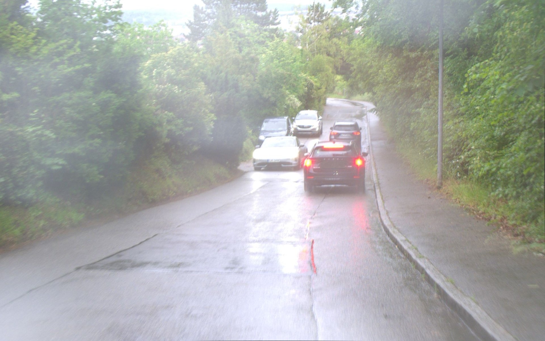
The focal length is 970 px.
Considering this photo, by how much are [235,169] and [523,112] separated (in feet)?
68.5

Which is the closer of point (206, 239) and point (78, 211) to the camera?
point (206, 239)

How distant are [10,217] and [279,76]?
47342mm

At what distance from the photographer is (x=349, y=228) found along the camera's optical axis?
16.6 meters

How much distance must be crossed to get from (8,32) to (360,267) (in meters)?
10.2

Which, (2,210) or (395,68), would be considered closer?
(2,210)

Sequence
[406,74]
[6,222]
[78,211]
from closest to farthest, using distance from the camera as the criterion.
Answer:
[6,222] < [78,211] < [406,74]

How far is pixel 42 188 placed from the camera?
586 inches

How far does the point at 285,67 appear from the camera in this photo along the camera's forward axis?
59.5 m

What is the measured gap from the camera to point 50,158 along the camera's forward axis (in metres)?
16.0

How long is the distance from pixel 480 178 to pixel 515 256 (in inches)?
472

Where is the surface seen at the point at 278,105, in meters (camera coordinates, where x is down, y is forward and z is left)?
(-3.73, 59.47, -0.51)

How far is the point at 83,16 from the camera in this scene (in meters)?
18.7

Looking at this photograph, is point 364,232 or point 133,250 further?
point 364,232

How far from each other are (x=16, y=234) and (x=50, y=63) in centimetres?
639

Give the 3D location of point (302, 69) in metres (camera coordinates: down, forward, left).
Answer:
(-7.20, 72.13, -2.38)

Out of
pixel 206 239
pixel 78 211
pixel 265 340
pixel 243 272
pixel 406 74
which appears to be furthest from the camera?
pixel 406 74

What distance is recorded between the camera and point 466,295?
890 centimetres

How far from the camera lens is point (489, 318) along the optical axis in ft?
25.4

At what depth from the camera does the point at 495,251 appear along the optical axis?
1173cm

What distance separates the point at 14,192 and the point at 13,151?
63 cm

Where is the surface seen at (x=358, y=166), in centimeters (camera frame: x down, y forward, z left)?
(-3, 2690, -244)

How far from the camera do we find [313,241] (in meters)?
14.3
